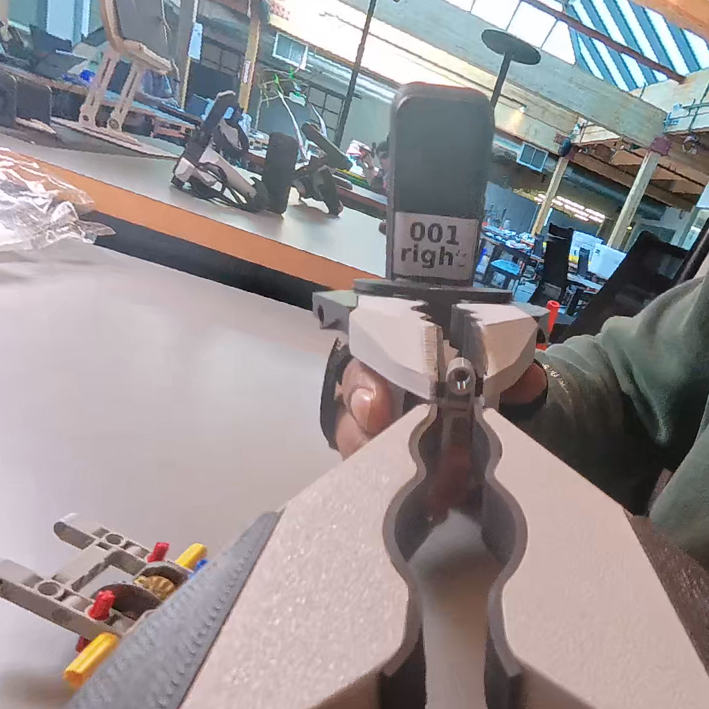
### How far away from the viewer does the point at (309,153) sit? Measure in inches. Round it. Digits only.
59

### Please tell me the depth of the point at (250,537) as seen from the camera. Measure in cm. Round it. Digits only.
9

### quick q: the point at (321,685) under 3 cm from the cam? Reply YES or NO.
NO.

